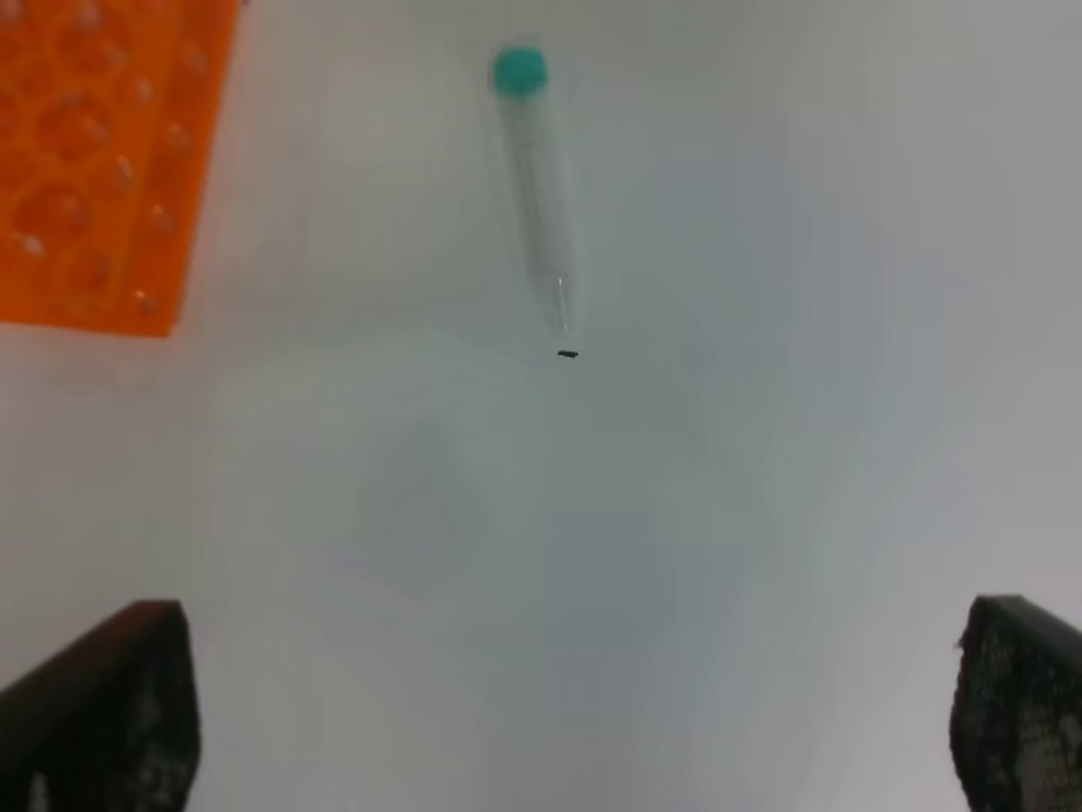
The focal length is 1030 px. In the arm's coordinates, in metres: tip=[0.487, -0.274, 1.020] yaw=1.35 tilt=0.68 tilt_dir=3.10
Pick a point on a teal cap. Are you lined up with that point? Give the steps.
Teal cap: pixel (519, 68)
Where the gripper would land if lowered straight down: (632, 684)
Error right in the picture ~ -0.040 m
Error up in the picture ~ 0.252 m
Picture right, in the arm's axes = (cos(yaw), sin(yaw)) = (cos(1.35), sin(1.35)) = (0.219, 0.976)
Picture up, in the arm's axes = (-sin(yaw), cos(yaw)) = (-0.976, 0.219)
Move = error right * picture right + error up * picture up = -0.040 * (0.219, 0.976) + 0.252 * (-0.976, 0.219) = (-0.255, 0.016) m
Target = tip + move = (0.487, -0.274) + (-0.255, 0.016) = (0.232, -0.258) m
Distance to move = sqrt((-0.255)**2 + 0.016**2) = 0.256 m
Lined up (within 0.02 m)? 0.256 >= 0.02, so no
